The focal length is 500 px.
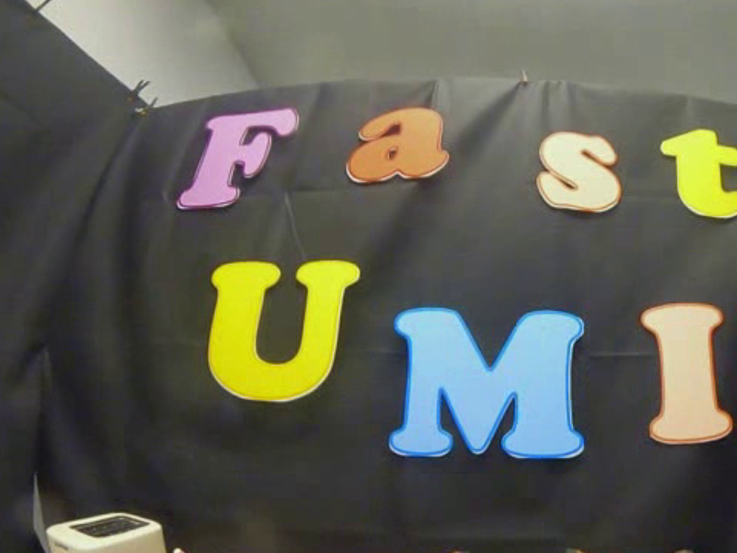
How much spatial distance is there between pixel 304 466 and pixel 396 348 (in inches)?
12.79

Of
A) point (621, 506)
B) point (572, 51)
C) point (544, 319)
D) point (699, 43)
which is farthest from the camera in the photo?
point (572, 51)

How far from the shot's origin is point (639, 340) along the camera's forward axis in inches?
33.12

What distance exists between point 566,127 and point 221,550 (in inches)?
54.38

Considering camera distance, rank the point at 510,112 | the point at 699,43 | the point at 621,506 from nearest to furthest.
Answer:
the point at 621,506 → the point at 510,112 → the point at 699,43

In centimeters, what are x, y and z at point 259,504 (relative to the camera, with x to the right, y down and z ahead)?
(-25.0, 49.8, 89.0)

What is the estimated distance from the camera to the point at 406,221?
1089 millimetres

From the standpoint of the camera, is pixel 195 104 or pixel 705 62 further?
pixel 705 62

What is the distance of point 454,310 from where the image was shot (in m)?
0.97

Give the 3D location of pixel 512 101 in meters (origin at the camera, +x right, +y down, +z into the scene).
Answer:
(0.353, -0.551, 1.233)

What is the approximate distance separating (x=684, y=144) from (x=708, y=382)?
0.72 m

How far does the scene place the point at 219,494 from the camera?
90.7 centimetres

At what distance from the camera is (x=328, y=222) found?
3.677 feet

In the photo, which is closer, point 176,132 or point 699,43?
point 176,132

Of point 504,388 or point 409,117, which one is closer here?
point 504,388

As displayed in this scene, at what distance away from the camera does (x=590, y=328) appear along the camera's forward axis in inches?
34.66

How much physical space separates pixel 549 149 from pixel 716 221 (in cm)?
45.0

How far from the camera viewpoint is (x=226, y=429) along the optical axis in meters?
0.95

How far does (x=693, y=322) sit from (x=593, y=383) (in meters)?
0.26

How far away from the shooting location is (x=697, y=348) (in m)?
0.79

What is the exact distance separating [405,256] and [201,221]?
0.51 metres

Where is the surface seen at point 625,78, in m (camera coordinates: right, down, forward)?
(1.154, -1.168, 2.024)

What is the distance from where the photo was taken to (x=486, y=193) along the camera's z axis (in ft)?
3.56
